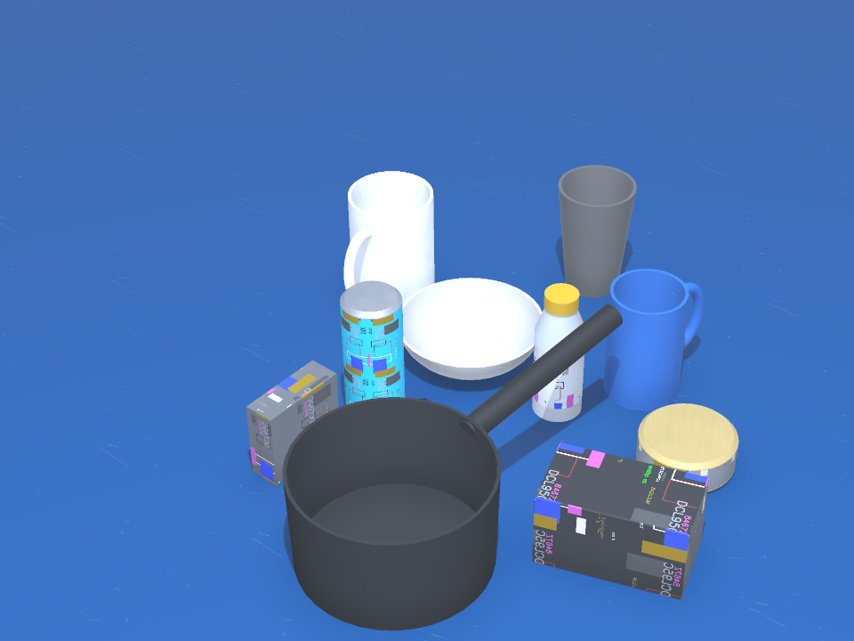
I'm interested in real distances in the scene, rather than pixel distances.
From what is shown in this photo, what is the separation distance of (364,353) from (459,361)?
15.5 cm

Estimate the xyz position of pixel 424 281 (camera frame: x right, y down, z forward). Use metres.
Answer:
(-0.002, -0.037, 1.566)

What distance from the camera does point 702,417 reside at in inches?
54.85

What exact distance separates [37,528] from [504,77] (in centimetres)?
86.9

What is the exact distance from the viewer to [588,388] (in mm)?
1481

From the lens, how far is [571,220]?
1.539m

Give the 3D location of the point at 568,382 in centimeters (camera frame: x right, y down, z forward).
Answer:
(12.4, 5.4, 141.8)

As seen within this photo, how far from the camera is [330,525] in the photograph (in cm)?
133.8

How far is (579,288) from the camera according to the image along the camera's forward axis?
158.9 centimetres

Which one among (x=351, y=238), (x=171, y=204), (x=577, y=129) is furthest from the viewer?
(x=577, y=129)

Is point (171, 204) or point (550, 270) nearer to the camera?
point (550, 270)

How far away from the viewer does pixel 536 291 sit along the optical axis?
1.601 metres

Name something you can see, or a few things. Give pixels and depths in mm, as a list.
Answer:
- box (288, 416): 1355 mm
- can (372, 341): 1368 mm

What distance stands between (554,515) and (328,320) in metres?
0.388

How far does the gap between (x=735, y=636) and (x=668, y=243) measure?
20.93 inches

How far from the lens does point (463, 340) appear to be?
1533mm

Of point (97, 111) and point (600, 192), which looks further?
point (97, 111)

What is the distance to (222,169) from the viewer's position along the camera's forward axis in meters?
1.790
